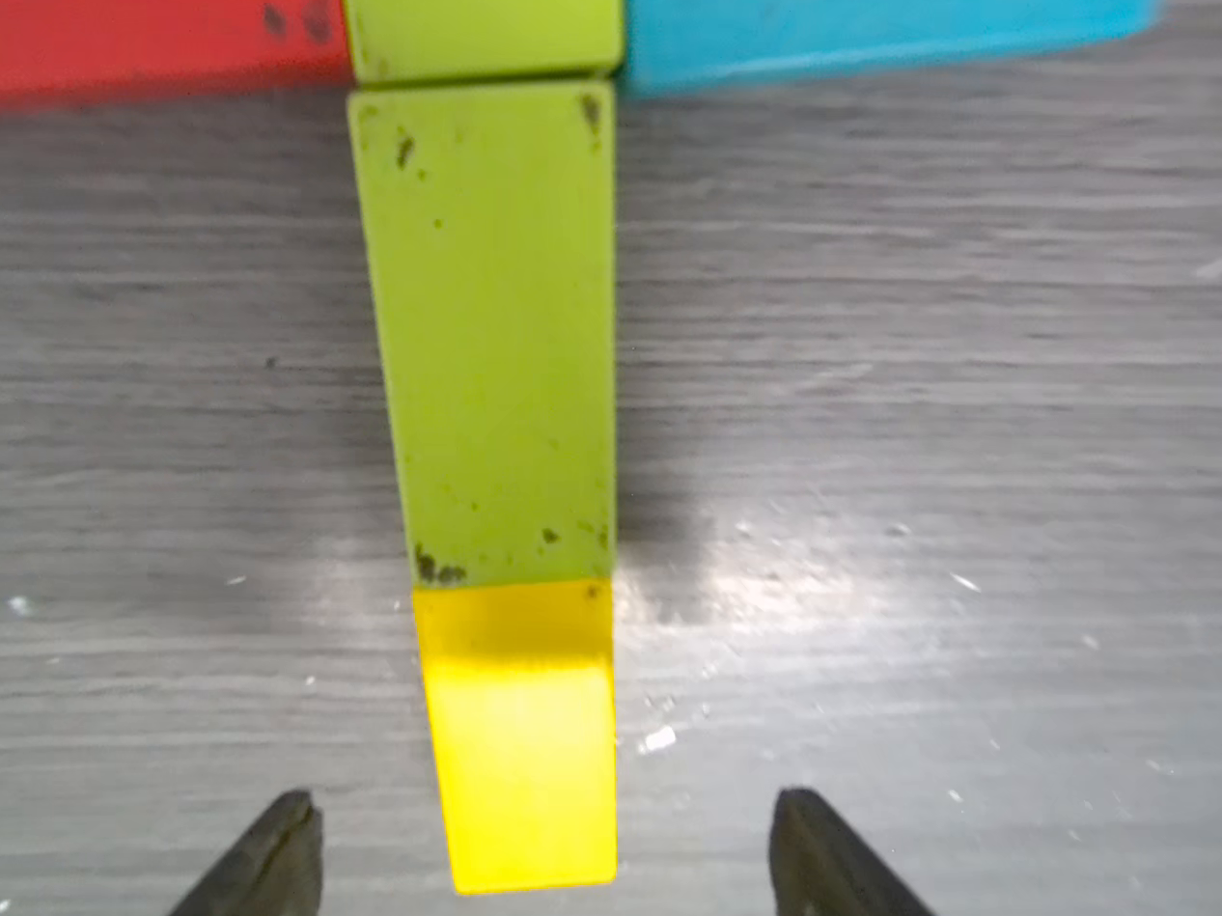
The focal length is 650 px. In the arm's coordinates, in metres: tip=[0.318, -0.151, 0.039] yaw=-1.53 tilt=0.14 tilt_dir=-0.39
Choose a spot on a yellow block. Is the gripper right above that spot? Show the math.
Yellow block: pixel (523, 743)
Spot straight below the gripper: (530, 776)
Gap right in the picture ≈ -0.002 m
Gap up in the picture ≈ 0.007 m
Picture right, in the arm's axes = (cos(yaw), sin(yaw)) = (cos(-1.53), sin(-1.53)) = (0.041, -0.999)
Picture up, in the arm's axes = (-sin(yaw), cos(yaw)) = (0.999, 0.041)
Move = gap right × picture right + gap up × picture up = -0.002 × (0.041, -0.999) + 0.007 × (0.999, 0.041) = (0.007, 0.002) m
Target = tip + move = (0.318, -0.151) + (0.007, 0.002) = (0.325, -0.149) m
Length of the move = √(0.007² + 0.002²) = 0.007 m
Lined up (within 0.02 m)? 0.007 < 0.02, so yes
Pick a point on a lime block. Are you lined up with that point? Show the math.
Lime block: pixel (494, 331)
Spot straight below the gripper: (530, 776)
Gap right in the picture ≈ -0.004 m
Gap up in the picture ≈ 0.067 m
Picture right, in the arm's axes = (cos(yaw), sin(yaw)) = (cos(-1.53), sin(-1.53)) = (0.041, -0.999)
Picture up, in the arm's axes = (-sin(yaw), cos(yaw)) = (0.999, 0.041)
Move = gap right × picture right + gap up × picture up = -0.004 × (0.041, -0.999) + 0.067 × (0.999, 0.041) = (0.067, 0.007) m
Target = tip + move = (0.318, -0.151) + (0.067, 0.007) = (0.385, -0.144) m
Length of the move = √(0.067² + 0.007²) = 0.067 m
Lined up (within 0.02 m)? 0.067 ≥ 0.02, so no
